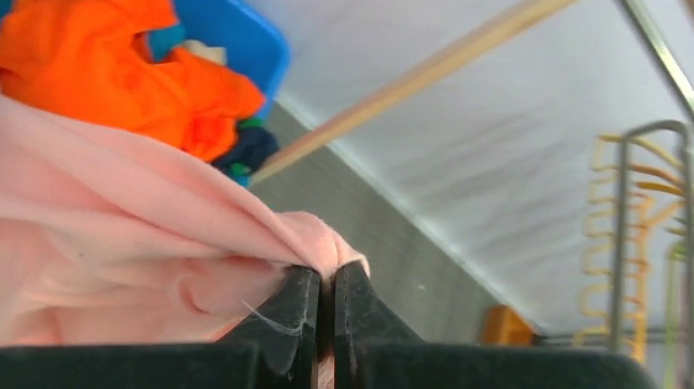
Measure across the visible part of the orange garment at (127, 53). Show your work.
Real span ≈ 29.9 cm
Edges: (8, 16), (263, 96)
Apparent span = √((263 − 8)² + (96 − 16)²) = 267 px
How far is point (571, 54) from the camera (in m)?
0.617
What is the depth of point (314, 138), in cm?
48.7
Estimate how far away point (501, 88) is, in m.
0.689
